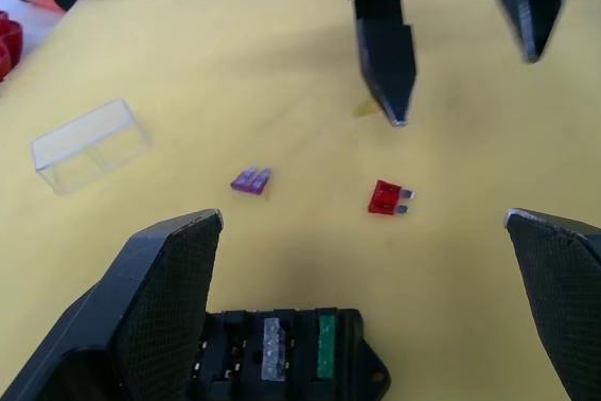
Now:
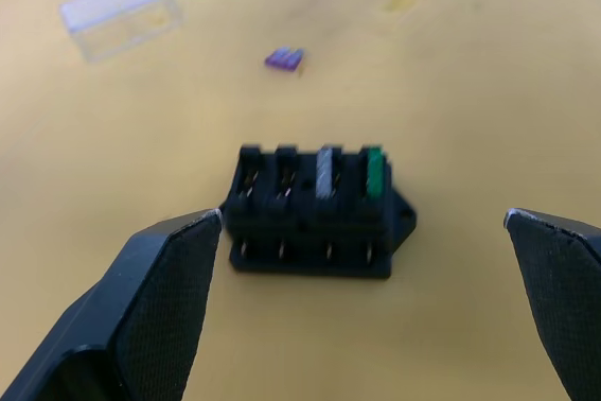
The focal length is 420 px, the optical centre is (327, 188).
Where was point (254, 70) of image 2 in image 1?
[221, 194]
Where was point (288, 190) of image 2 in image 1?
[237, 366]
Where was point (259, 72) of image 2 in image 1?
[225, 197]
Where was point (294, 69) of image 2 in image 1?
[260, 192]
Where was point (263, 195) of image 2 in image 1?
[209, 375]
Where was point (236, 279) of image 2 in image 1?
out of view
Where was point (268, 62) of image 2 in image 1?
[234, 185]
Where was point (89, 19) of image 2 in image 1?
[55, 158]
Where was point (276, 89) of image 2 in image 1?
[241, 217]
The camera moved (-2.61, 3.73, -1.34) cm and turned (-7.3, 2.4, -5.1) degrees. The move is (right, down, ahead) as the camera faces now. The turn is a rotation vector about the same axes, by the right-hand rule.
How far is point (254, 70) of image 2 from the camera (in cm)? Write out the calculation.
Match in image 1: (221, 194)
Lens distortion: small
Corrected for the turn = (221, 194) rotated by (7.3, -2.4, 5.1) degrees = (203, 130)
Disparity in y = 130 − 70 = 60 px
Pixels from centre = 130 − 188 = -58 px
Depth = (focal length × move down − pixels from centre × move ahead) ÷ disparity = (420 × 3.73 − (-58) × (-1.34)) ÷ 60 = (1566.6 − 77.72) ÷ 60 = 1488.88 ÷ 60 = 24.8 cm
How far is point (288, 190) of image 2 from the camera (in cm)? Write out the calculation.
Match in image 1: (237, 366)
Lens distortion: small
Corrected for the turn = (237, 366) rotated by (7.3, -2.4, 5.1) degrees = (210, 298)
Disparity in y = 298 − 190 = 108 px
Pixels from centre = 298 − 188 = 110 px
Depth = (focal length × move down − pixels from centre × move ahead) ÷ disparity = (420 × 3.73 − 110 × (-1.34)) ÷ 108 = (1566.6 − (-147.4)) ÷ 108 = 1714 ÷ 108 = 15.9 cm
